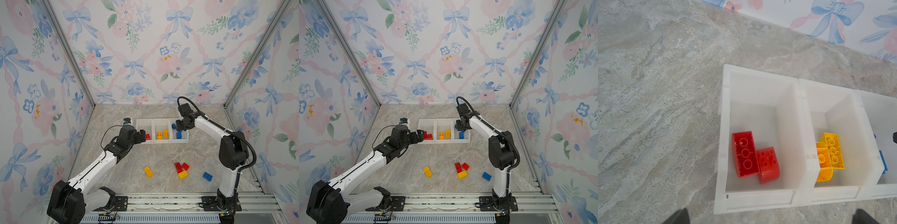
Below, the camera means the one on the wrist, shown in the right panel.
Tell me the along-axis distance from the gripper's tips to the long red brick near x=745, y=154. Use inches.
about 6.1 inches

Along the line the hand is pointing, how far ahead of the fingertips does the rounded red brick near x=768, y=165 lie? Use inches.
about 5.8 inches

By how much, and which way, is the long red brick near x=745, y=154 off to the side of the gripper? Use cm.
left 3.6 centimeters

